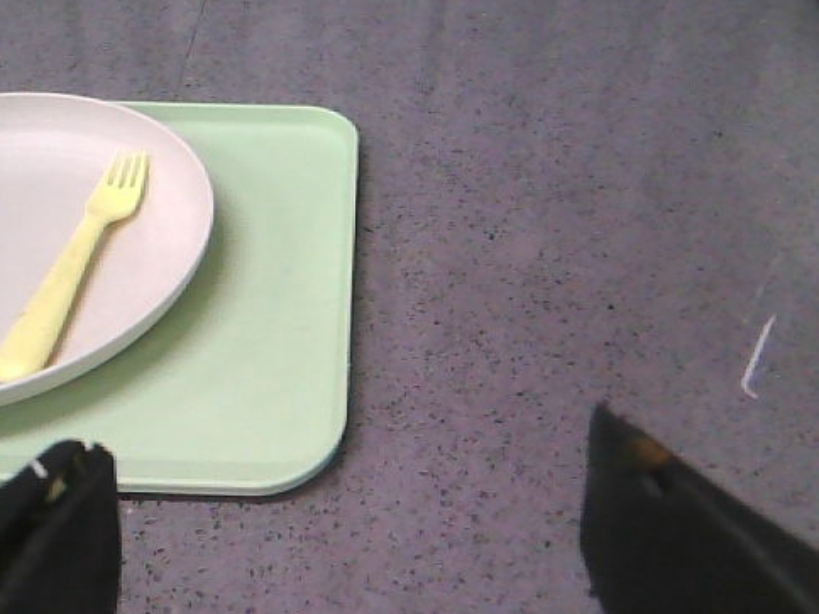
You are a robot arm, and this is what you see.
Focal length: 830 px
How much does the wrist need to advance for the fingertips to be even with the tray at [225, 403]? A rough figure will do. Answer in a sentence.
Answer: The forward offset of the tray at [225, 403] from the gripper's fingertips along the gripper's axis is 0.21 meters.
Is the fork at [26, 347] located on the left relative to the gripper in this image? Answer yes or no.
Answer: yes
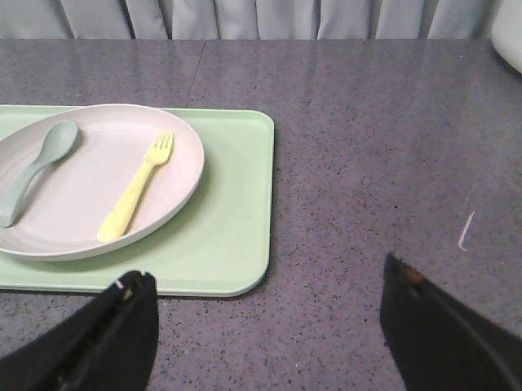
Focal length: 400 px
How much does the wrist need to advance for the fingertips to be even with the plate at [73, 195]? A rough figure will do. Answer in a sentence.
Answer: The forward offset of the plate at [73, 195] from the gripper's fingertips along the gripper's axis is 0.27 meters.
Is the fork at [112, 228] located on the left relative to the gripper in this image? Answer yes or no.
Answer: yes
